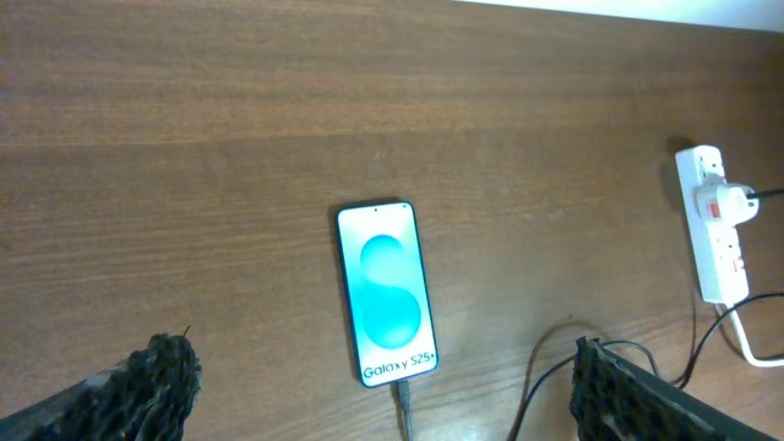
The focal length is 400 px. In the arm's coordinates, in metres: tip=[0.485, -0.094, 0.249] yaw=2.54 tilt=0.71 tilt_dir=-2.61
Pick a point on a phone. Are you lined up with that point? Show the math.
Phone: at (385, 282)
Where the gripper would land if lowered vertically: (285, 310)
Offset right in the picture ≈ 0.086 m
Offset up in the picture ≈ 0.025 m
Picture right, in the arm's axes = (cos(yaw), sin(yaw)) = (cos(2.54), sin(2.54)) = (-0.824, 0.566)
Picture up, in the arm's axes = (-sin(yaw), cos(yaw)) = (-0.566, -0.824)
Move = offset right * picture right + offset up * picture up = 0.086 * (-0.824, 0.566) + 0.025 * (-0.566, -0.824) = (-0.085, 0.028) m
Goal = tip + move = (0.485, -0.094) + (-0.085, 0.028) = (0.400, -0.066) m
Length of the move = sqrt((-0.085)^2 + 0.028^2) = 0.089 m
Lined up (within 0.02 m)? 0.089 >= 0.02, so no
